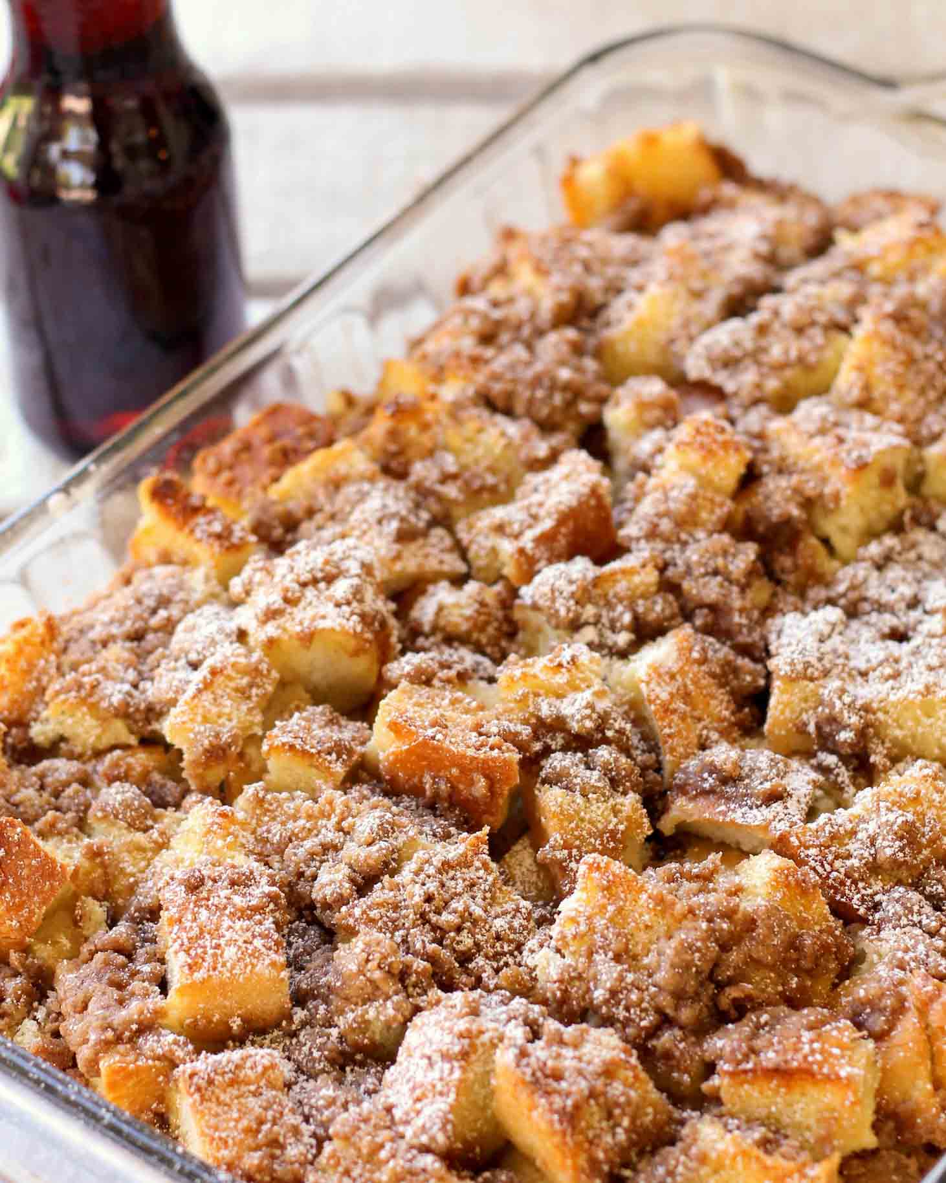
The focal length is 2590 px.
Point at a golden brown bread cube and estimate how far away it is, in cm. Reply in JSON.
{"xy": [222, 950], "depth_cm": 49.2}
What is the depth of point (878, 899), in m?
0.509
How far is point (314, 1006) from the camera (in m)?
0.497
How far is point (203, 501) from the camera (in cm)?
59.0
